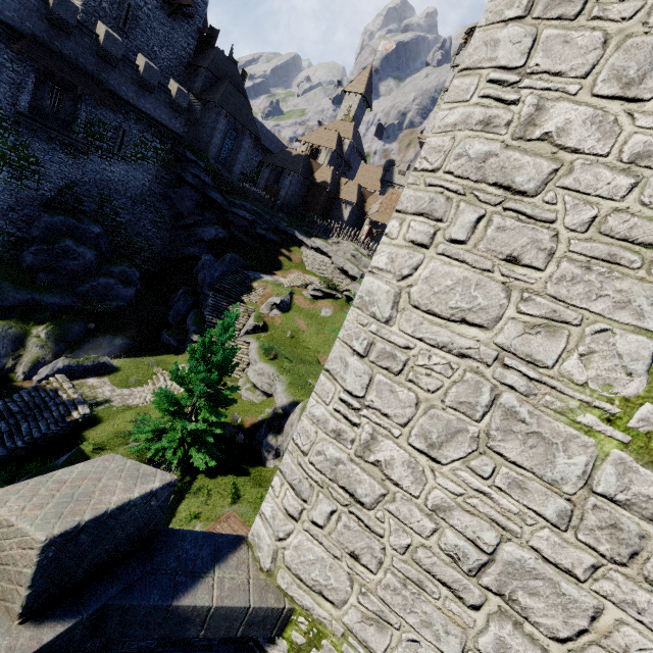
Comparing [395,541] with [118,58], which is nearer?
[395,541]

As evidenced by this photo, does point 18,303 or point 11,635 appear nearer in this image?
point 11,635

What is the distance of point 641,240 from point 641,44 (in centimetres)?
163

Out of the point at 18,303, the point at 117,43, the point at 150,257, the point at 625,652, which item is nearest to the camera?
the point at 625,652

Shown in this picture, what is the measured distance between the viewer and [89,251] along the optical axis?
2581 cm

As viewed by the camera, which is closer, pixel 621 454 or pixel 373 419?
pixel 621 454

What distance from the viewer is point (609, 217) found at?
278 centimetres

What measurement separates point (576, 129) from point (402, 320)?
2.28m

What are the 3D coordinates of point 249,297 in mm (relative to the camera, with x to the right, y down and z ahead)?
(-7369, -2782, 31234)

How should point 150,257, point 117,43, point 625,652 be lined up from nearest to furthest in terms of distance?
point 625,652 < point 117,43 < point 150,257

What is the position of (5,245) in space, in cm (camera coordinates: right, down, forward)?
(-2360, -597, 2402)

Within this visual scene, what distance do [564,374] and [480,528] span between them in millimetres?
1675

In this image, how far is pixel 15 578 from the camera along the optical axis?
2.90 m

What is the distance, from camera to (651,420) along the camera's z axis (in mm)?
2641

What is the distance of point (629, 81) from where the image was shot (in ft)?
8.98

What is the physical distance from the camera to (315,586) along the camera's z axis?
13.0 feet

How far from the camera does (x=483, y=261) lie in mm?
3205

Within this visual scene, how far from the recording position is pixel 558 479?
2.91 metres

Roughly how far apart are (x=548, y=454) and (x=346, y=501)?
2155mm

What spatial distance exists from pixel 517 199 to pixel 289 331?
24.9 m

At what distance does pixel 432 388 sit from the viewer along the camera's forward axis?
134 inches

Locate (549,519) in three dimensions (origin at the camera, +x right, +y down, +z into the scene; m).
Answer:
(2.00, 1.74, 2.93)

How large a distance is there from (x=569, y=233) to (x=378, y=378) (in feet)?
7.38
